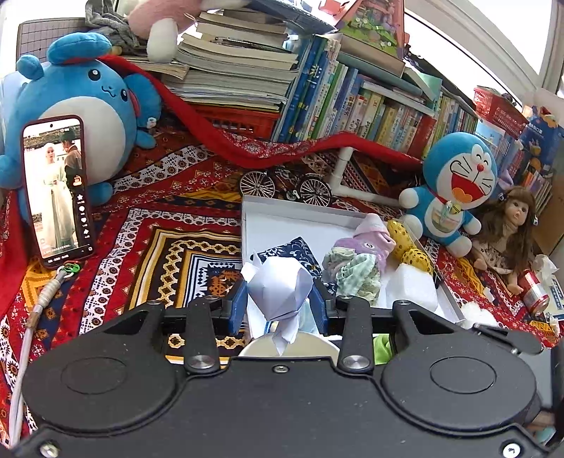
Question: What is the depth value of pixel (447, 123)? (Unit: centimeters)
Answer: About 55.8 cm from the camera.

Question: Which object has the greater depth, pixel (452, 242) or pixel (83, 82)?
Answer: Pixel (452, 242) is farther.

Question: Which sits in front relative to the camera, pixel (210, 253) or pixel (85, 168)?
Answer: It looks like pixel (85, 168) is nearer.

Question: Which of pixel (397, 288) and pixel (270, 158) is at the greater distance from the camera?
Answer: That's pixel (270, 158).

